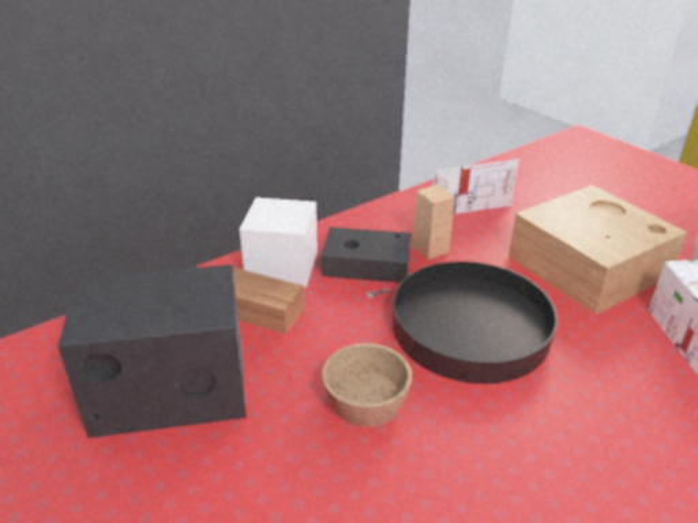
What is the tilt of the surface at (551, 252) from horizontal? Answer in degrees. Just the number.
90
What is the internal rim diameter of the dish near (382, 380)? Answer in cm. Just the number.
5.0
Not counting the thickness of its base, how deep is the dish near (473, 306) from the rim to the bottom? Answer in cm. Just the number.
1.5
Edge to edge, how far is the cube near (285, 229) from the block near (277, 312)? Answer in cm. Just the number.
1.2
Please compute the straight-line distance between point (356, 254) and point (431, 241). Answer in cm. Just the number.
6.5
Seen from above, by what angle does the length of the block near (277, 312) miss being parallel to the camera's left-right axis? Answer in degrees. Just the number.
23
